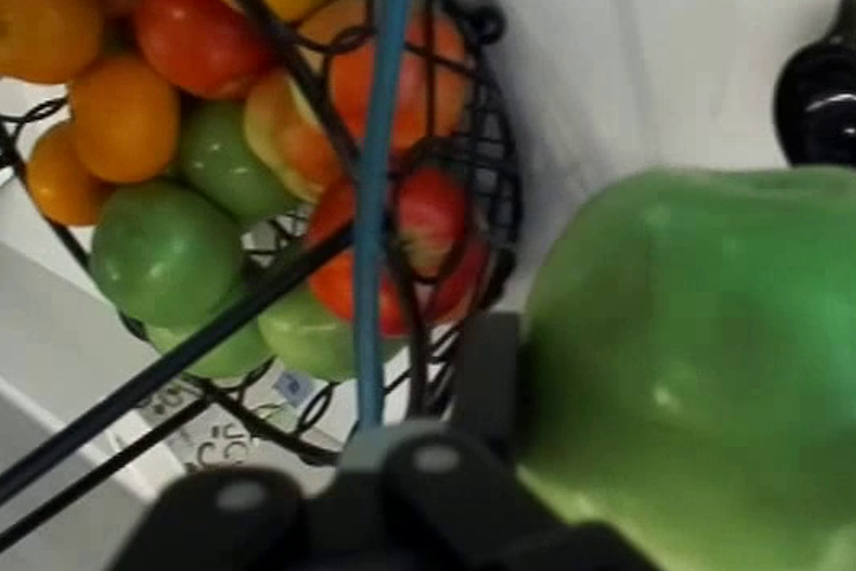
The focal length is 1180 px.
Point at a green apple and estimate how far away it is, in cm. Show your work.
Position in the image: (223, 170)
Edge pixels: (194, 110), (258, 220)
Apparent size = √((258 − 194)² + (220 − 110)²) = 127 px
True size ≈ 5.7 cm
Distance from the camera = focal length × true size / apparent size = 1180 × 5.7 / 127 = 53.0 cm
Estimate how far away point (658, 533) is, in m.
0.148
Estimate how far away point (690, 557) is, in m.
0.148
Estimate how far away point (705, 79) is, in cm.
40.6
